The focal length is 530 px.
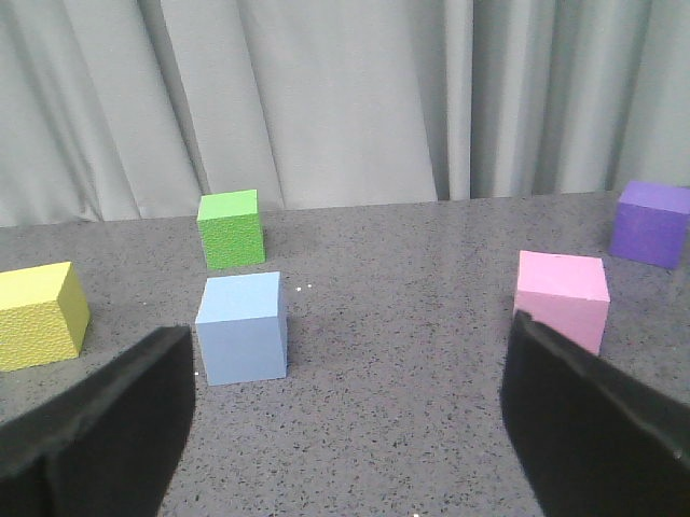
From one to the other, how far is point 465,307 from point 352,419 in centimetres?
16.0

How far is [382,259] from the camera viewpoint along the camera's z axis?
1.835ft

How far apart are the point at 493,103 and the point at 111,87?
17.70 inches

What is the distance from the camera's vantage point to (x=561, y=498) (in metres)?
0.09

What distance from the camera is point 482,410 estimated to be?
1.222ft

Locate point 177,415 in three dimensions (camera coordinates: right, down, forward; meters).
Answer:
(-0.030, 0.032, 0.095)

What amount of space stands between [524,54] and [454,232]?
218 mm

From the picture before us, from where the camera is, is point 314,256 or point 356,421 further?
point 314,256

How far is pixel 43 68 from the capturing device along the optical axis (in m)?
0.62

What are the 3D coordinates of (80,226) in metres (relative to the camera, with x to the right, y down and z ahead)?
(-0.338, -0.010, 0.677)

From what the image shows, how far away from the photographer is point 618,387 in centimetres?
7.8

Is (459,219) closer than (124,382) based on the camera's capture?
No

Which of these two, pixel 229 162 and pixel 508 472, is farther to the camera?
pixel 229 162

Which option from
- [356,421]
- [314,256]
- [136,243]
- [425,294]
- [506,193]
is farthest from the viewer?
[506,193]

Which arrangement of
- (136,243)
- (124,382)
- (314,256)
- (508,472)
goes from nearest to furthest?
(124,382) < (508,472) < (314,256) < (136,243)

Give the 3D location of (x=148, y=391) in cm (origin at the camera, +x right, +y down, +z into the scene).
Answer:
(-3.1, 2.5, 8.5)

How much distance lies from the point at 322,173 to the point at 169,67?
0.713 ft

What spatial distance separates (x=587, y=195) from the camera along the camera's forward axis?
66.2 cm

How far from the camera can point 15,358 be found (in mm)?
436

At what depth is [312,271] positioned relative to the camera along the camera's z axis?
54.7cm

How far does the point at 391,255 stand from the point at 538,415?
472 millimetres

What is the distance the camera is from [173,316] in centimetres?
49.5

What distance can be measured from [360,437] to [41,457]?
0.32m
